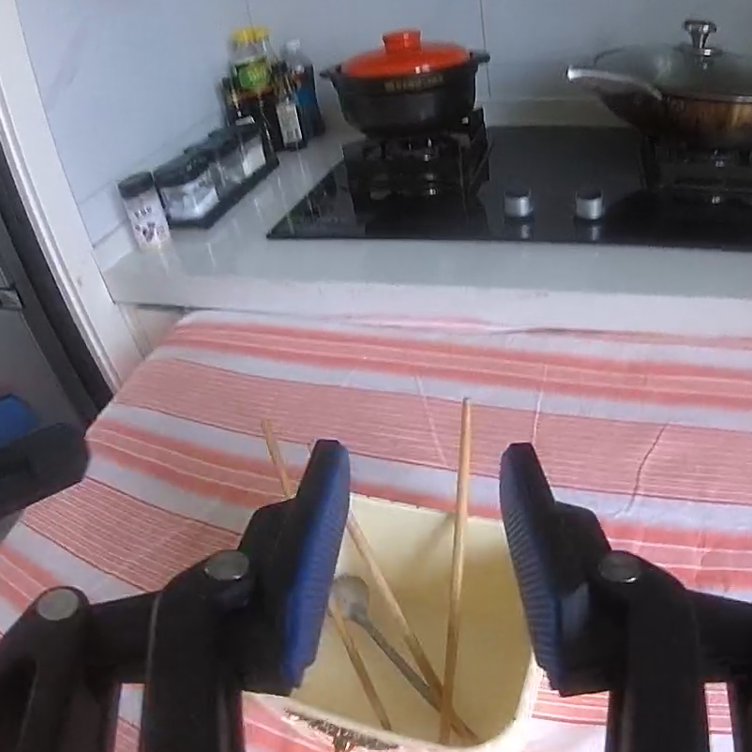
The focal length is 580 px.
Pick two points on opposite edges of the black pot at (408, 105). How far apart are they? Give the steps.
Real span ≈ 20.0 cm
Opposite edges: (341, 104), (477, 91)
Span in pixels = √((477 - 341)² + (104 - 91)²) = 137 px
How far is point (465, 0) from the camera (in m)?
0.959
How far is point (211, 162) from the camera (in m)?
0.851
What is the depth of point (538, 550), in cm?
8.3
